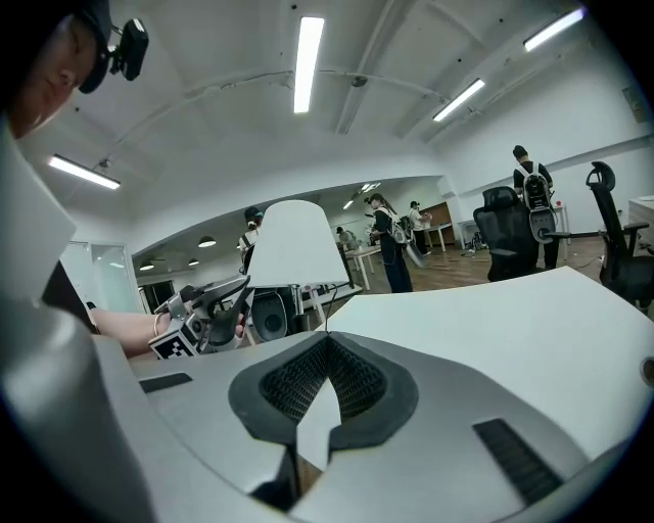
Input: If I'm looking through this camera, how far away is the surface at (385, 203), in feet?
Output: 7.0 feet
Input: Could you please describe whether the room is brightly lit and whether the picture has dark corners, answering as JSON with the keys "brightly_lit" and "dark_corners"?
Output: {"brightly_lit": true, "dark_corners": true}
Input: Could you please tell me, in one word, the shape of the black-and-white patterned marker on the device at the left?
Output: Square
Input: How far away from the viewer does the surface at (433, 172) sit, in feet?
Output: 10.6 feet
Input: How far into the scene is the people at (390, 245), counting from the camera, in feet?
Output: 6.6 feet
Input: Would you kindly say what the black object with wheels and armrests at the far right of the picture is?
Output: It is a black office chair.
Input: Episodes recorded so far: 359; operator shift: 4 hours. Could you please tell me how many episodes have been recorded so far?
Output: So far, 359 episodes have been recorded.
